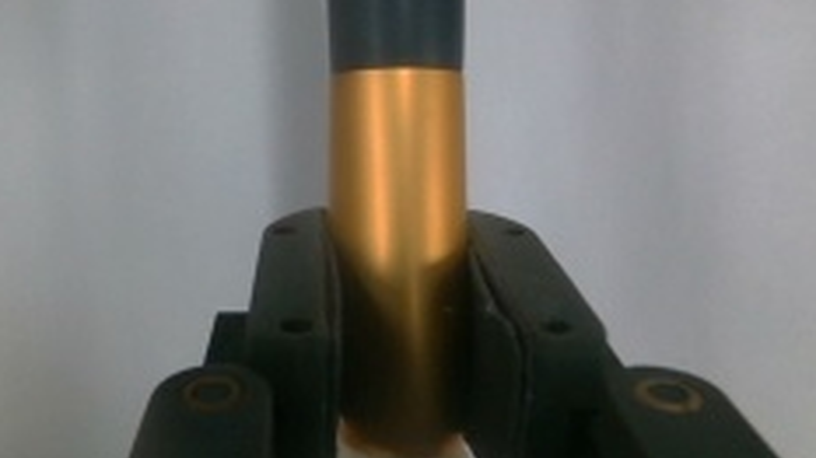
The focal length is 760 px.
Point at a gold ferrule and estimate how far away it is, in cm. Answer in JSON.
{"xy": [393, 222], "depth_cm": 7.8}
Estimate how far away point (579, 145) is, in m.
0.17
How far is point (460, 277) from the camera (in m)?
0.08
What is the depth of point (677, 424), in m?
0.06
